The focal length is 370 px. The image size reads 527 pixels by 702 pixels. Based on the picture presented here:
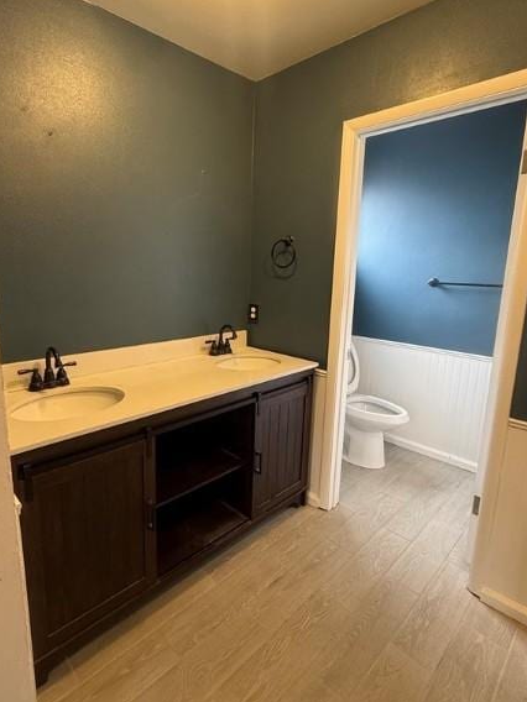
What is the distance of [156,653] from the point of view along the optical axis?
139cm

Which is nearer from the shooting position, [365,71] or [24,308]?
[24,308]

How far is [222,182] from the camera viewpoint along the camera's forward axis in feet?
6.99

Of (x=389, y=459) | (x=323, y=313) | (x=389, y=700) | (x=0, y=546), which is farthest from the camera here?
(x=389, y=459)

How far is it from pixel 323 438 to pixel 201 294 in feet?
3.57

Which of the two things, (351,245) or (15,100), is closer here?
(15,100)

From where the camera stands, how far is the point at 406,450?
3106mm

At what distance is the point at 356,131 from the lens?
1.83m

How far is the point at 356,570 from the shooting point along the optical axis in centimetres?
186

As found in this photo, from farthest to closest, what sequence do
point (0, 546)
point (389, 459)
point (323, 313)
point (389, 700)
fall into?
point (389, 459) → point (323, 313) → point (389, 700) → point (0, 546)

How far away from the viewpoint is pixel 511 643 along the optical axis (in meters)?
1.58

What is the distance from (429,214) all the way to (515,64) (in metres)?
1.43

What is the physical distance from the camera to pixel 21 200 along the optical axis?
55.6 inches

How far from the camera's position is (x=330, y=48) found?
186 cm

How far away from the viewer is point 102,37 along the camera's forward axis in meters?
1.53

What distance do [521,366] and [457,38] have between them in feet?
4.39

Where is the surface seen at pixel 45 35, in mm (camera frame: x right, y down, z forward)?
(-880, -1273, 1369)

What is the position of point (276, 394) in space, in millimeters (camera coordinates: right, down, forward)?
(55, 216, 1926)

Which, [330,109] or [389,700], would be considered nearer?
[389,700]

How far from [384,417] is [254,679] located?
168 cm

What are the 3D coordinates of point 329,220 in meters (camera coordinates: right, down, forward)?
(0.34, -0.70, 2.00)

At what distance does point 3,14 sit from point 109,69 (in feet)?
1.38

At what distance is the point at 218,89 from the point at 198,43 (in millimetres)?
247
